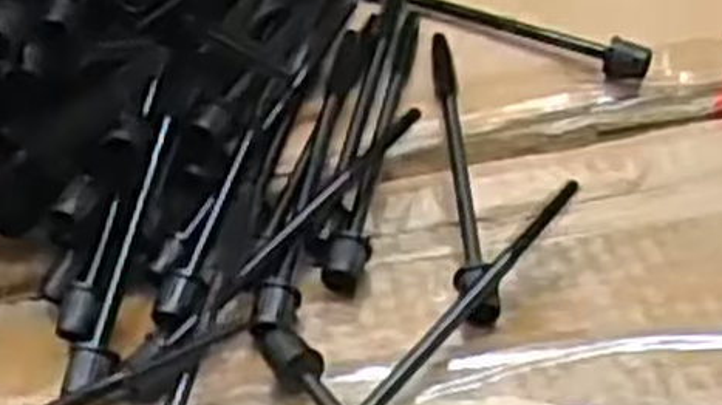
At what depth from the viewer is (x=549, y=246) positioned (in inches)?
11.89

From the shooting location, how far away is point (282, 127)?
1.057ft

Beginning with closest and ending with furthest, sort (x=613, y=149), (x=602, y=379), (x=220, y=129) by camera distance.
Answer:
(x=602, y=379)
(x=220, y=129)
(x=613, y=149)

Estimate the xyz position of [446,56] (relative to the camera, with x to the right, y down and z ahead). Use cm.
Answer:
(2.4, -4.1, 34.3)

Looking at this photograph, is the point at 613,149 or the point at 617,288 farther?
the point at 613,149

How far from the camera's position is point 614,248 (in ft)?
0.987

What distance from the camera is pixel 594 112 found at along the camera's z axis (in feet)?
1.095

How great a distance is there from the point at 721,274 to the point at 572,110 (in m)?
0.066

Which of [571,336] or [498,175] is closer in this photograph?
[571,336]

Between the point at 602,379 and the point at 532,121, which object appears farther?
the point at 532,121

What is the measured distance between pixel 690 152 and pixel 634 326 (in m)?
0.073

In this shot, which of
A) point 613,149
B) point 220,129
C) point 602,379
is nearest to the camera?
point 602,379

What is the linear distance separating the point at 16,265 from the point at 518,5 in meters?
0.160

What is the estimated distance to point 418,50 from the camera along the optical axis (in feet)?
1.134

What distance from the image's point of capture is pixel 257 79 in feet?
1.050

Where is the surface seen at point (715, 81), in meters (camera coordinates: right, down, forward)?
(0.101, -0.035, 0.346)

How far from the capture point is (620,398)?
263mm

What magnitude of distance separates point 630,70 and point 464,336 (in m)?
0.099

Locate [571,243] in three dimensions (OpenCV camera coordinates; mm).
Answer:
(53, 10, 303)

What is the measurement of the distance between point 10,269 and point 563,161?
14.6cm

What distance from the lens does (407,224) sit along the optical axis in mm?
315

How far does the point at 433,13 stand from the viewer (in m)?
0.354

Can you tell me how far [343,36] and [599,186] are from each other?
0.269 feet
